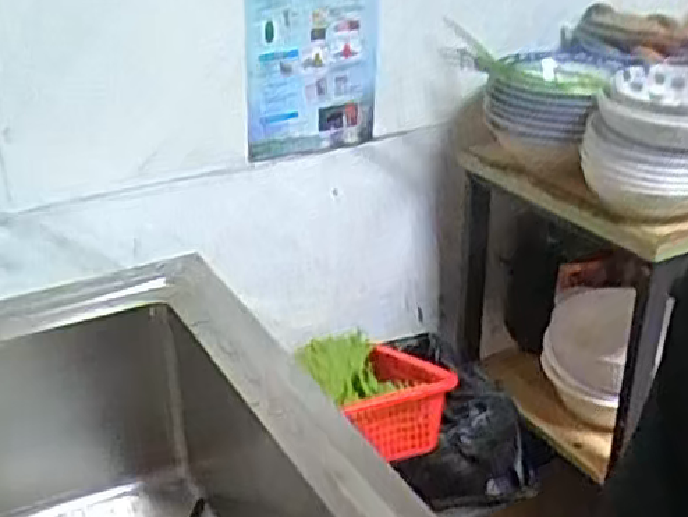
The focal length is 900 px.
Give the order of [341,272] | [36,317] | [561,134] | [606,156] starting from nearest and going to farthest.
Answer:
[36,317], [606,156], [561,134], [341,272]

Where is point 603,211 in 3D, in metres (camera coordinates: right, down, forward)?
(0.324, -0.059, 1.143)

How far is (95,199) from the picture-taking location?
45.86 inches

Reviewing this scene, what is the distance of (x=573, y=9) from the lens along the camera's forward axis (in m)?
1.440

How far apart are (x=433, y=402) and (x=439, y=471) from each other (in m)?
0.132

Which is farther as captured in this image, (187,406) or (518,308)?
(518,308)

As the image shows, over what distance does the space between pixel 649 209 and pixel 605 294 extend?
12.50 inches

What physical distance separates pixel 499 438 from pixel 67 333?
664 millimetres

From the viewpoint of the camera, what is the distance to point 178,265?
3.390 ft

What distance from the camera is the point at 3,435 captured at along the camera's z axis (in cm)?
100.5

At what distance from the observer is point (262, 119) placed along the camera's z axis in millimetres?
1273

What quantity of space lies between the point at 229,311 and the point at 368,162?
0.497 metres

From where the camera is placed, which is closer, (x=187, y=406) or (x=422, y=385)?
(x=187, y=406)

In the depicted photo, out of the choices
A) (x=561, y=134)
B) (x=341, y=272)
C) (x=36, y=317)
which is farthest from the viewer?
(x=341, y=272)

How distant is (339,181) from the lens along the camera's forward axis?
4.558 feet

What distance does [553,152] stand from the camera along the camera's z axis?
1.282 meters

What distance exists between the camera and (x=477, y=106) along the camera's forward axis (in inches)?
56.51

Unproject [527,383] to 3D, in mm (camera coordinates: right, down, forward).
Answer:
(307, 211, 1526)

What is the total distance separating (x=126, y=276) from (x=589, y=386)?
787mm

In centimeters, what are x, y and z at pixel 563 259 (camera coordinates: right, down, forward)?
(36.5, 0.3, 152.0)

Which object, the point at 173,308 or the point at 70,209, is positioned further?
the point at 70,209

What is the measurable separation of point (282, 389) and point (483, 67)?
670 mm

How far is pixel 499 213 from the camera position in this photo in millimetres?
1507
